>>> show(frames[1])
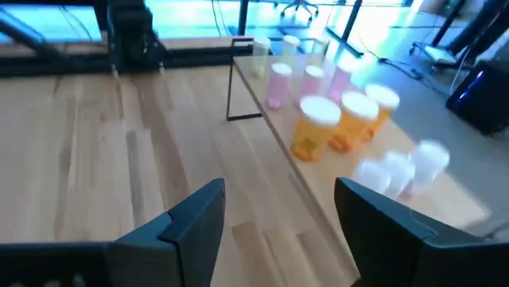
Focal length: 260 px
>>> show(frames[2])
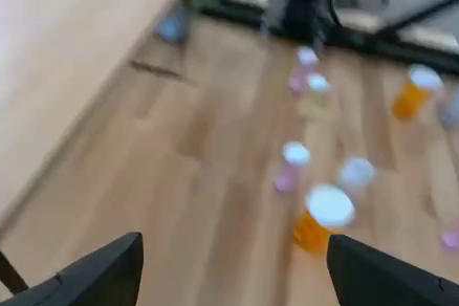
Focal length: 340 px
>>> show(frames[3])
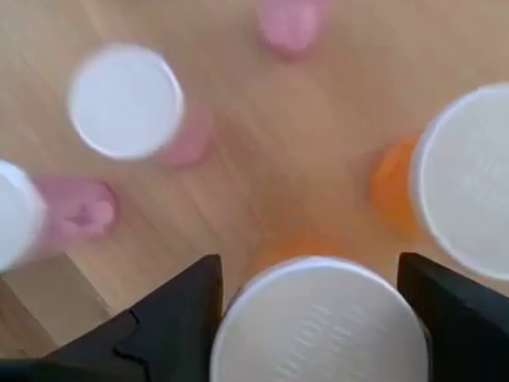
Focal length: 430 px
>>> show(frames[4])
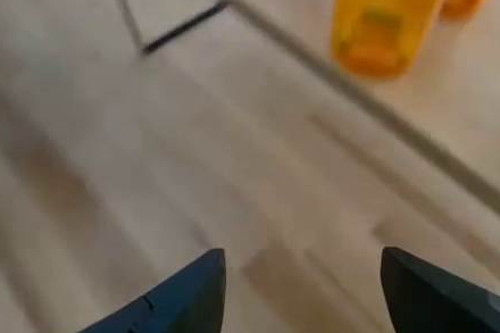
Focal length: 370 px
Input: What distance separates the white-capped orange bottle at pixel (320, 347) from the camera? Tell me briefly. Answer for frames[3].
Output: Close to 7.8cm.
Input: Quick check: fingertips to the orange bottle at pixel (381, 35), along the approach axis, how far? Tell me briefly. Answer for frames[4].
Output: 7.0cm along the approach axis.
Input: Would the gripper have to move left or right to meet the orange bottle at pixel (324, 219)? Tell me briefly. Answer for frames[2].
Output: Easy: right.
